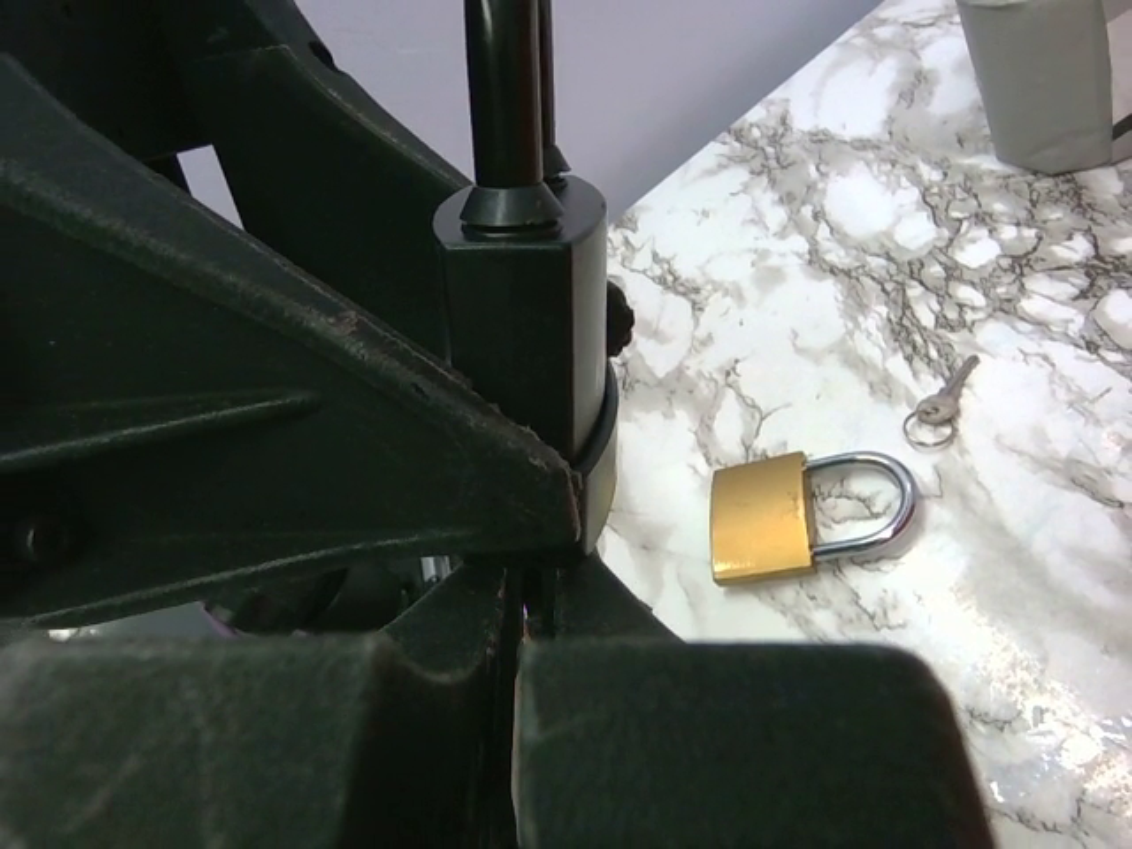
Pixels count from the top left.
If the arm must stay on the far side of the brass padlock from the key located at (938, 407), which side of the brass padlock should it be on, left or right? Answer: Left
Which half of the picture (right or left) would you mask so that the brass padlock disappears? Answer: Right
